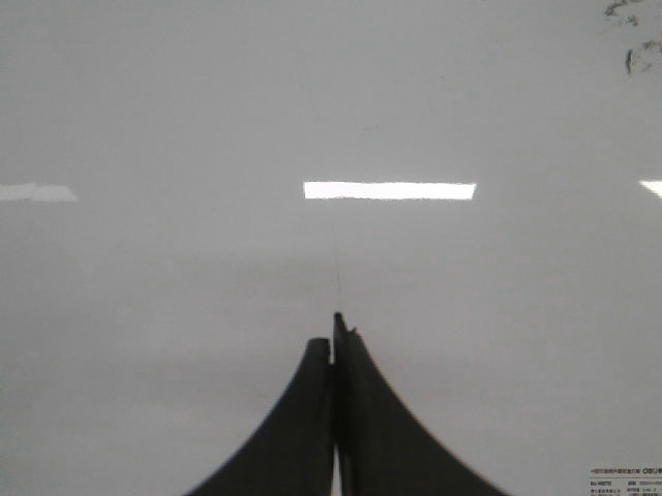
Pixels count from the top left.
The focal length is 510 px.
> Side offset from my fingertips to the small printed label in millimeters? Roughly is fine. Say it as you would aloud.
One hundred fifty-five millimetres right
> Which direction, up or down in its own view, must the hand go to point right at the small printed label?
Down
> What is the remaining forward travel for the fingers to reach the small printed label in millimeters? Roughly is fine. Say it as you would aloud.
One hundred twenty-five millimetres
